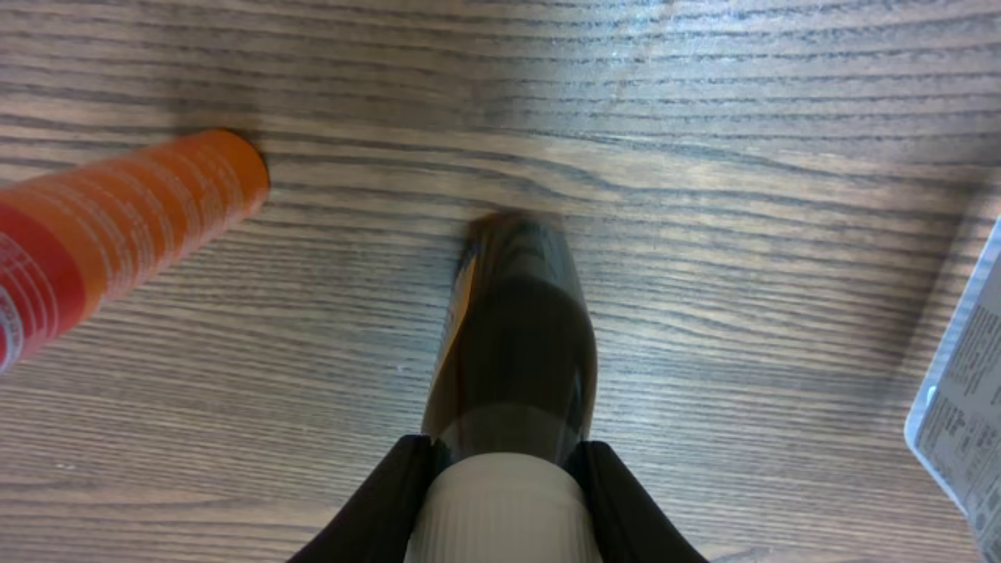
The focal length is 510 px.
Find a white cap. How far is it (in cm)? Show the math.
Position in the image: (505, 513)
Opposite edges: (423, 508), (585, 508)
Size in pixels = 585 − 423 = 162 px
True size ≈ 2.4 cm
Depth = focal length × true size / size in pixels = 510 × 2.4 / 162 = 7.6 cm
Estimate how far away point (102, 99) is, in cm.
14.7
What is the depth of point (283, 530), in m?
0.224
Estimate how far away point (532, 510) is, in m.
0.071
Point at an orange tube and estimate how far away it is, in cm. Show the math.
Position in the image: (102, 221)
Opposite edges: (72, 170), (141, 282)
Size in pixels = √((141 − 72)² + (282 − 170)²) = 132 px
True size ≈ 2.6 cm
Depth = focal length × true size / size in pixels = 510 × 2.6 / 132 = 10.0 cm
